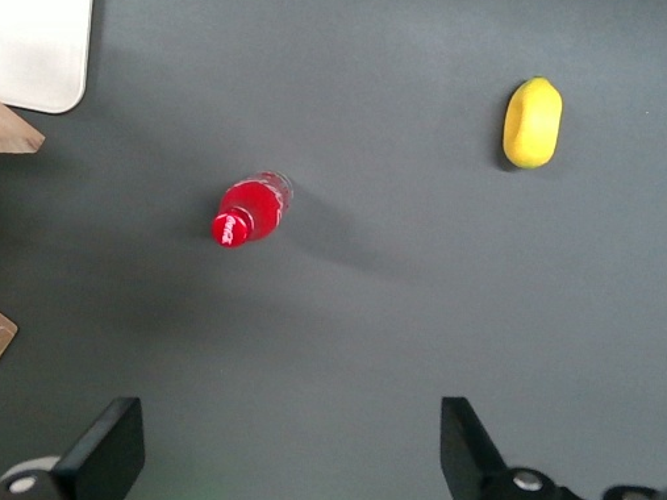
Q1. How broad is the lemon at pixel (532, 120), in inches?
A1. about 2.0 in

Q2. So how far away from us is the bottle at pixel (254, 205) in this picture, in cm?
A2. about 39.7 cm

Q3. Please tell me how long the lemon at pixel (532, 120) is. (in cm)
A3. about 8.7 cm

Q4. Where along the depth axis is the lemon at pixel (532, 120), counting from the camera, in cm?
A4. about 46.8 cm

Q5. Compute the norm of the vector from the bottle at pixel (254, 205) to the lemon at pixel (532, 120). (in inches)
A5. about 10.7 in

